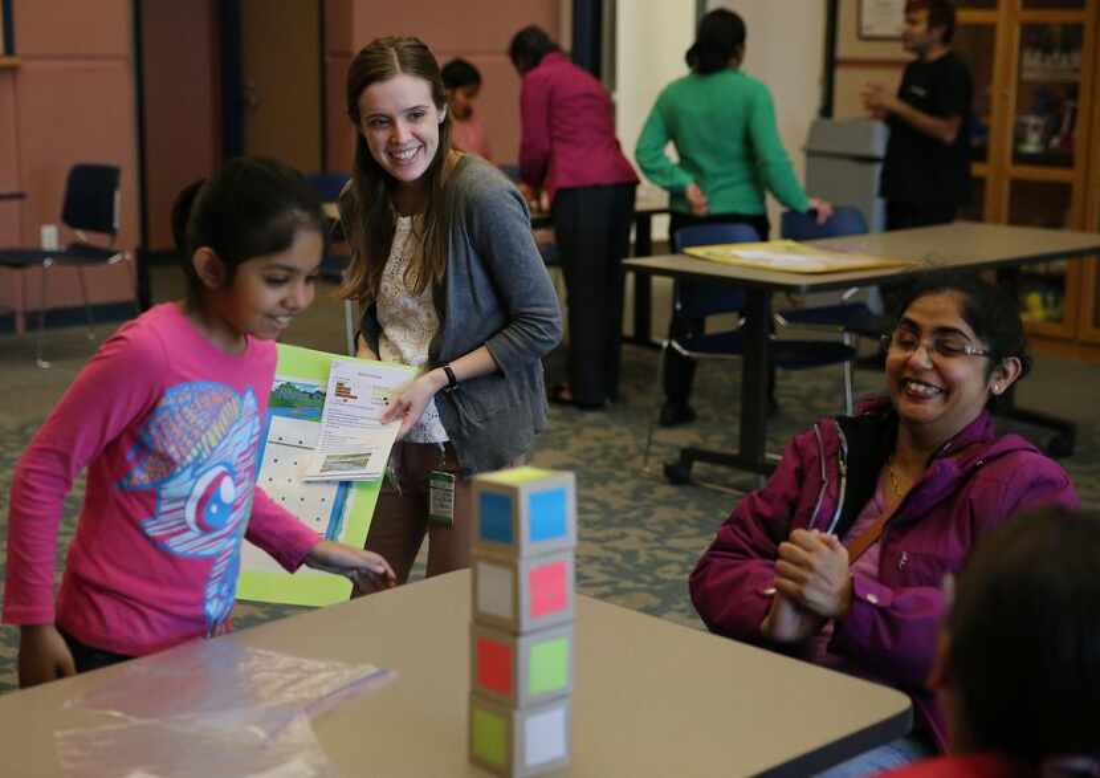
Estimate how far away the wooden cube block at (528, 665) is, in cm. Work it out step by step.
Edges: (470, 665), (573, 665)
Physical size: about 9.8 cm
Apparent size = 573 - 470 = 103 px
Focal length: about 1620 px
Distance = focal length * physical size / apparent size = 1620 * 9.8 / 103 = 154.1 cm
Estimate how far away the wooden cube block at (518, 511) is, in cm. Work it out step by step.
Edges: (473, 511), (577, 511)
Physical size: about 9.7 cm
Apparent size = 577 - 473 = 104 px
Distance = focal length * physical size / apparent size = 1620 * 9.7 / 104 = 151.1 cm
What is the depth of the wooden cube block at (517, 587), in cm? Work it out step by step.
Edges: (472, 593), (575, 593)
Physical size: about 9.6 cm
Apparent size = 575 - 472 = 103 px
Distance = focal length * physical size / apparent size = 1620 * 9.6 / 103 = 151.0 cm
